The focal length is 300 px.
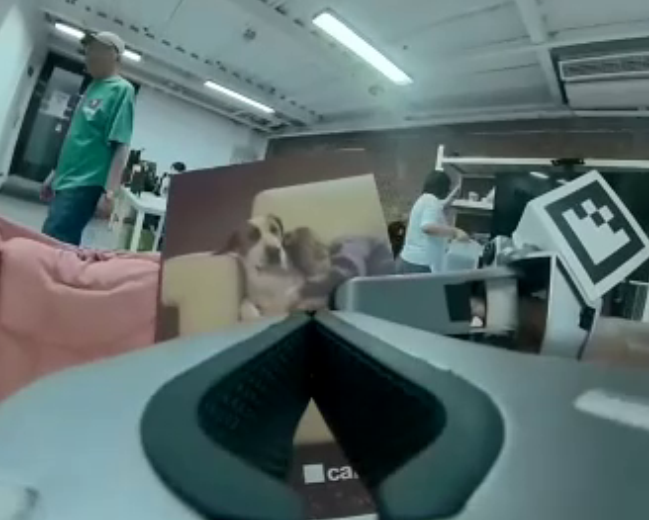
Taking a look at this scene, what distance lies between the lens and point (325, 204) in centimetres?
21.0

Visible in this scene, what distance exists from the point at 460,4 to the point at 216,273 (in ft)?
8.917

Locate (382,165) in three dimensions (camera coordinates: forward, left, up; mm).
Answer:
(4007, -839, 1303)

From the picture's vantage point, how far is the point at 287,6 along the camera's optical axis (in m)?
2.075

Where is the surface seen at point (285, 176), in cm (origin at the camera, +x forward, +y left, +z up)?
(21.5, 2.9, 6.1)

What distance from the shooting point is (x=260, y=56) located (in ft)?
10.196

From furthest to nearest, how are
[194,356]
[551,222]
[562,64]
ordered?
[562,64]
[551,222]
[194,356]

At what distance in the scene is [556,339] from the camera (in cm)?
13.5

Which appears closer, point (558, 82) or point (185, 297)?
point (185, 297)

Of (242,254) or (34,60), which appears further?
(34,60)

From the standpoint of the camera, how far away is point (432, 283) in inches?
6.72

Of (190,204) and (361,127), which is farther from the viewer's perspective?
(361,127)

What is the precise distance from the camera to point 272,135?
4754mm

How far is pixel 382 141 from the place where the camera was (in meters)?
4.028

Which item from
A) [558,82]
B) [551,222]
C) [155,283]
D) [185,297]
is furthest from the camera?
[558,82]

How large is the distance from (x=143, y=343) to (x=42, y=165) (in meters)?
4.976

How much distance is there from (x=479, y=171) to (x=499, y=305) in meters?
3.254

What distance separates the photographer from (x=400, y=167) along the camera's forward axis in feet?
12.520

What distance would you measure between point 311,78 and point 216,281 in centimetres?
410.3

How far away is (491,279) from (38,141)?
557.2 cm

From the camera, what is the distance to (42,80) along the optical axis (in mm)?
2821

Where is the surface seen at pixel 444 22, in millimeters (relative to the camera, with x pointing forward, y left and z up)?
(1942, -1101, 1969)

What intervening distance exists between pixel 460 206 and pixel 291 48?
2.566 metres
